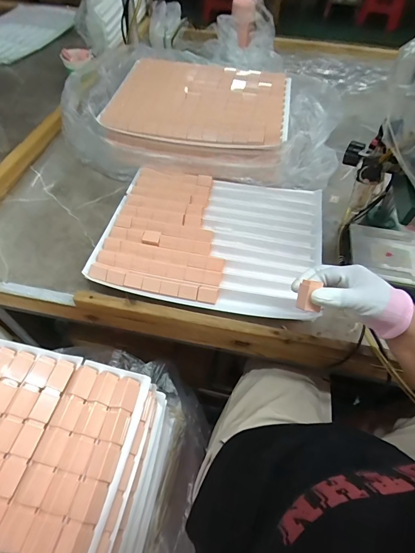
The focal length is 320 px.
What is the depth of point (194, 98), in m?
0.665
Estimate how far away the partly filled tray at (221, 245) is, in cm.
59.0
